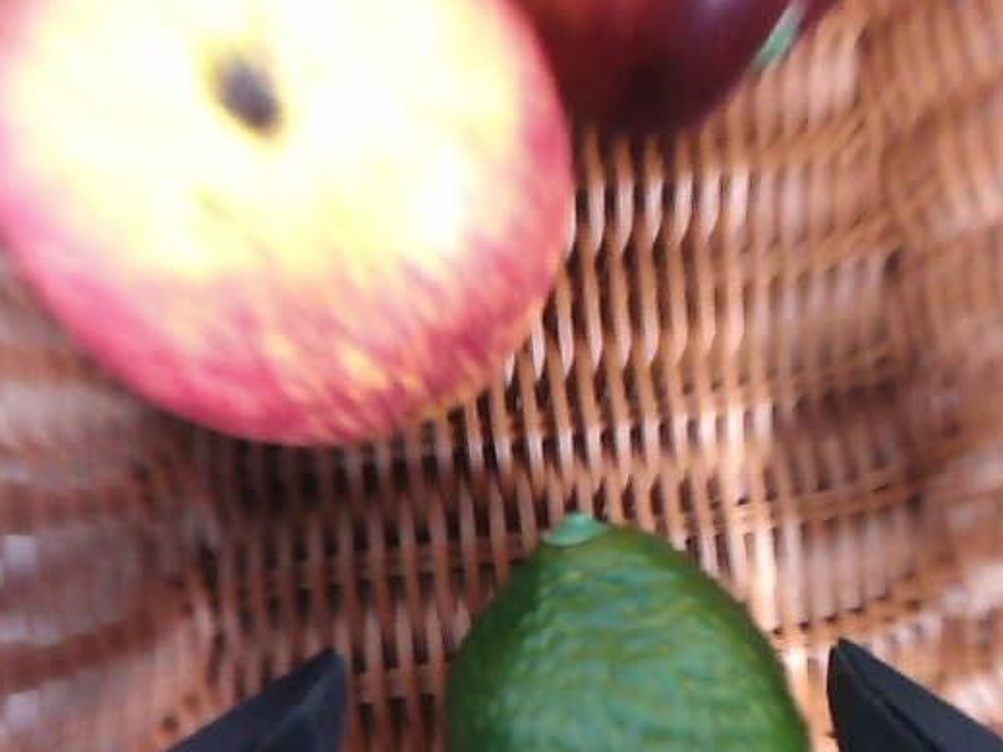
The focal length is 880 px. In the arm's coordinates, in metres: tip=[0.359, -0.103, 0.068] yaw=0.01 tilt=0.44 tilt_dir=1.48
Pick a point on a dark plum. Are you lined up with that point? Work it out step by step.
Dark plum: pixel (654, 41)
Going straight down, the gripper lands at: (597, 670)
Gap right in the image ≈ 0.008 m
Gap up in the image ≈ 0.086 m
Image right, in the arm's axes = (cos(yaw), sin(yaw)) = (cos(0.01), sin(0.01)) = (1.000, 0.010)
Image up, in the arm's axes = (-sin(yaw), cos(yaw)) = (-0.010, 1.000)
Move = gap right * image right + gap up * image up = 0.008 * (1.000, 0.010) + 0.086 * (-0.010, 1.000) = (0.007, 0.086) m
Target = tip + move = (0.359, -0.103) + (0.007, 0.086) = (0.366, -0.017) m
Length of the move = sqrt(0.007^2 + 0.086^2) = 0.086 m
Lined up (within 0.02 m)? 0.086 >= 0.02, so no
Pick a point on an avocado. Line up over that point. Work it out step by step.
Avocado: pixel (625, 751)
Going straight down, the gripper lands at: (597, 670)
Gap right in the image ≈ 0.002 m
Gap up in the image ≈ -0.008 m
Image right, in the arm's axes = (cos(yaw), sin(yaw)) = (cos(0.01), sin(0.01)) = (1.000, 0.010)
Image up, in the arm's axes = (-sin(yaw), cos(yaw)) = (-0.010, 1.000)
Move = gap right * image right + gap up * image up = 0.002 * (1.000, 0.010) + (-0.008) * (-0.010, 1.000) = (0.002, -0.008) m
Target = tip + move = (0.359, -0.103) + (0.002, -0.008) = (0.361, -0.111) m
Length of the move = sqrt(0.002^2 + (-0.008)^2) = 0.008 m
Lined up already (within 0.02 m)? 0.008 < 0.02, so yes
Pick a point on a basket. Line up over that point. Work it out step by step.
Basket: pixel (770, 439)
Going straight down, the gripper lands at: (597, 670)
Gap right in the image ≈ 0.034 m
Gap up in the image ≈ 0.036 m
Image right, in the arm's axes = (cos(yaw), sin(yaw)) = (cos(0.01), sin(0.01)) = (1.000, 0.010)
Image up, in the arm's axes = (-sin(yaw), cos(yaw)) = (-0.010, 1.000)
Move = gap right * image right + gap up * image up = 0.034 * (1.000, 0.010) + 0.036 * (-0.010, 1.000) = (0.034, 0.036) m
Target = tip + move = (0.359, -0.103) + (0.034, 0.036) = (0.393, -0.067) m
Length of the move = sqrt(0.034^2 + 0.036^2) = 0.050 m
Lined up already (within 0.02 m)? 0.050 >= 0.02, so no
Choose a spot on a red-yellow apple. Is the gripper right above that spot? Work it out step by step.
Red-yellow apple: pixel (269, 209)
Going straight down, the gripper lands at: (597, 670)
Gap right in the image ≈ -0.036 m
Gap up in the image ≈ 0.054 m
Image right, in the arm's axes = (cos(yaw), sin(yaw)) = (cos(0.01), sin(0.01)) = (1.000, 0.010)
Image up, in the arm's axes = (-sin(yaw), cos(yaw)) = (-0.010, 1.000)
Move = gap right * image right + gap up * image up = -0.036 * (1.000, 0.010) + 0.054 * (-0.010, 1.000) = (-0.037, 0.054) m
Target = tip + move = (0.359, -0.103) + (-0.037, 0.054) = (0.322, -0.049) m
Length of the move = sqrt((-0.037)^2 + 0.054^2) = 0.065 m
Lined up (within 0.02 m)? 0.065 >= 0.02, so no
